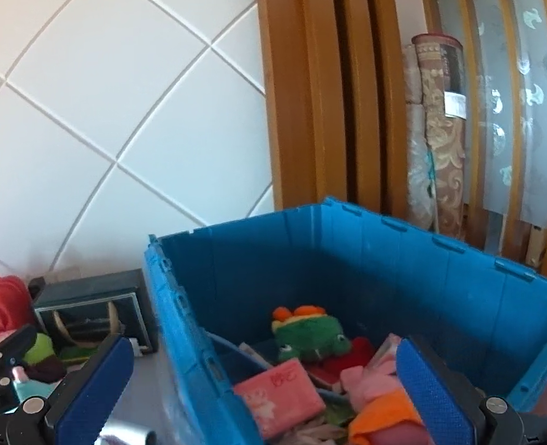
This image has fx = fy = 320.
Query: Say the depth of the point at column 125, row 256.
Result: 839 mm
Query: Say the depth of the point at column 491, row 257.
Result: 364 mm
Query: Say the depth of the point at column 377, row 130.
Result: 949 mm
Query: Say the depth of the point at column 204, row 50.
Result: 802 mm
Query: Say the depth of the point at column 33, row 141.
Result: 649 mm
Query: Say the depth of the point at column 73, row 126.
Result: 695 mm
